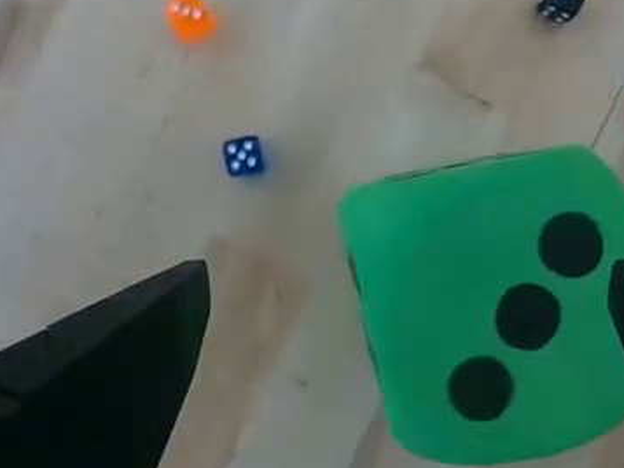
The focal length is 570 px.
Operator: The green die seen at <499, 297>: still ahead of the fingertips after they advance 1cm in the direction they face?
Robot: Yes
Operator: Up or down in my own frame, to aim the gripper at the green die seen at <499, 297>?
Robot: Down
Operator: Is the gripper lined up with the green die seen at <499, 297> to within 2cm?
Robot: No
